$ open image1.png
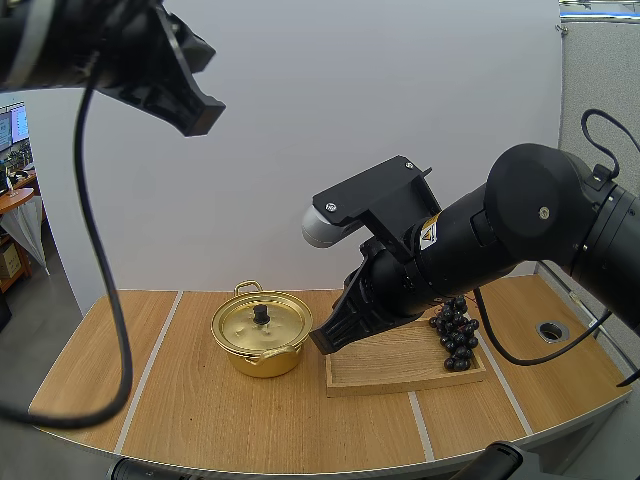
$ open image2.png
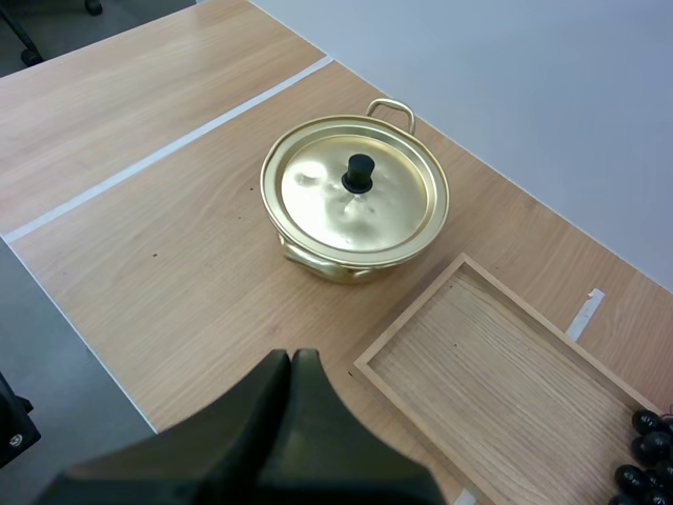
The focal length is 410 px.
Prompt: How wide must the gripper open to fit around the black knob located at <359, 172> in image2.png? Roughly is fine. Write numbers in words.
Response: Twenty-two millimetres

